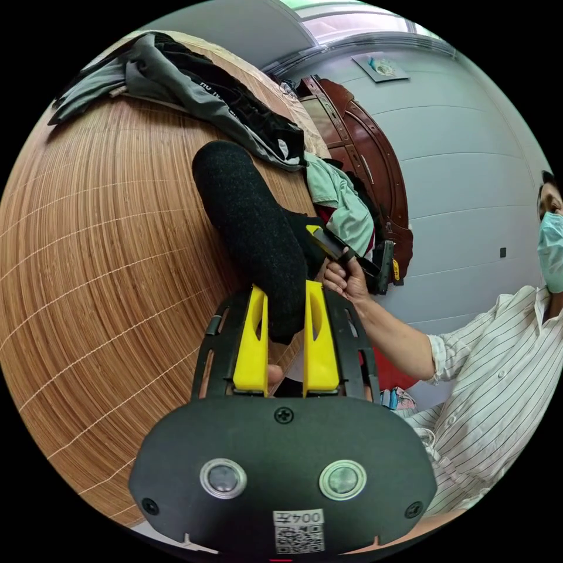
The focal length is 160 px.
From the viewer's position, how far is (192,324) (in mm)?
230

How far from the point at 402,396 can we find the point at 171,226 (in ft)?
11.314

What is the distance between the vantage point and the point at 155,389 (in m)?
0.157

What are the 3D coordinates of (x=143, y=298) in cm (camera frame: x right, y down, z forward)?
(-18.5, 1.6, 17.5)

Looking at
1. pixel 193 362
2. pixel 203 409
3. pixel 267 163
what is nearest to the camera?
pixel 203 409

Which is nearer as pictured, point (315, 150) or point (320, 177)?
point (320, 177)

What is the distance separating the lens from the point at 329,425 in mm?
43

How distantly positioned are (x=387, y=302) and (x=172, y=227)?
7.056 ft

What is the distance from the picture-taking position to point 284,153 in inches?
20.49

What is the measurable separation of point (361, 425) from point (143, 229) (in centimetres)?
29.7

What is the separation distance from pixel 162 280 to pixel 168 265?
0.024 meters

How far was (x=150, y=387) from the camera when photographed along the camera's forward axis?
0.153 meters

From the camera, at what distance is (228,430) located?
0.133 feet

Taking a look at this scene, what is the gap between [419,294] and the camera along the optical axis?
154.7 cm

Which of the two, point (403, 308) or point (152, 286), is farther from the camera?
point (403, 308)

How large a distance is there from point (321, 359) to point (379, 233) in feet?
4.129

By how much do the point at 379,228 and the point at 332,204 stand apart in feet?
1.812

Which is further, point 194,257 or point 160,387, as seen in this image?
point 194,257

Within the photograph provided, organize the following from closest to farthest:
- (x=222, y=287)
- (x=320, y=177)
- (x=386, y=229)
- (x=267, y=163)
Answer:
(x=222, y=287) < (x=267, y=163) < (x=320, y=177) < (x=386, y=229)

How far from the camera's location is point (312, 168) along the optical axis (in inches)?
28.68

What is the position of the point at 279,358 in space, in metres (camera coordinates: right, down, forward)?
(-0.008, 0.177, 0.385)

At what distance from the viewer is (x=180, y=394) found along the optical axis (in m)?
0.184

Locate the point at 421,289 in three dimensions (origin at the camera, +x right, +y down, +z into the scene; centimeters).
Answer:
(161.5, 3.3, 151.1)
